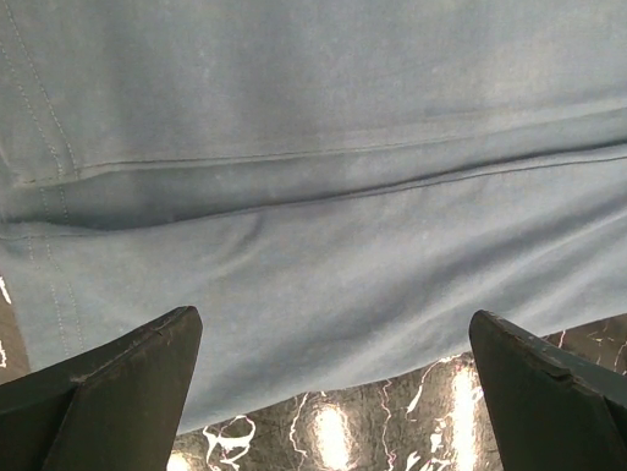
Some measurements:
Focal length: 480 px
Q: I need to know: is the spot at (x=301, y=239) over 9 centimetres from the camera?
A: yes
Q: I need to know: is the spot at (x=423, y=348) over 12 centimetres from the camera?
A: yes
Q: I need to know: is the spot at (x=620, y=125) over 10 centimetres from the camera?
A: yes
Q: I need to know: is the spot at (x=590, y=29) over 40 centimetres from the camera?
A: no
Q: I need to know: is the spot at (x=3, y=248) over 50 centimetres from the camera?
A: no
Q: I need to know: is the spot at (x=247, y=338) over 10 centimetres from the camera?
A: yes
